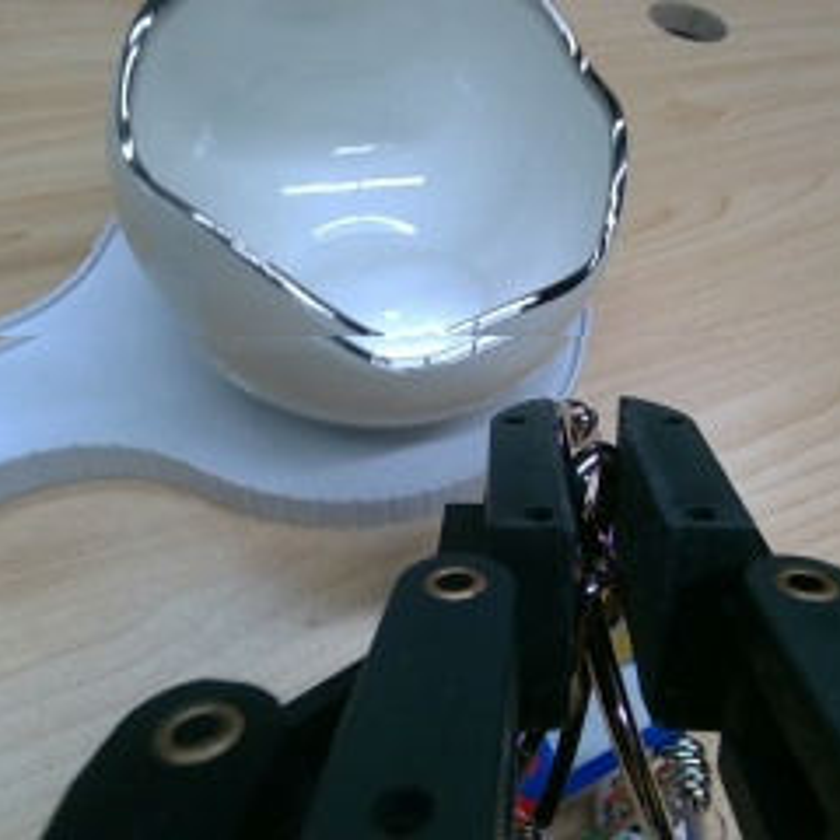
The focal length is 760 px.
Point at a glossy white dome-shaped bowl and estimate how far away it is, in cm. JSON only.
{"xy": [369, 211], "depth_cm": 25.5}
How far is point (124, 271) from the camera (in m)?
0.249
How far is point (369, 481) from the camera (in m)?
0.219
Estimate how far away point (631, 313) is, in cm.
29.8
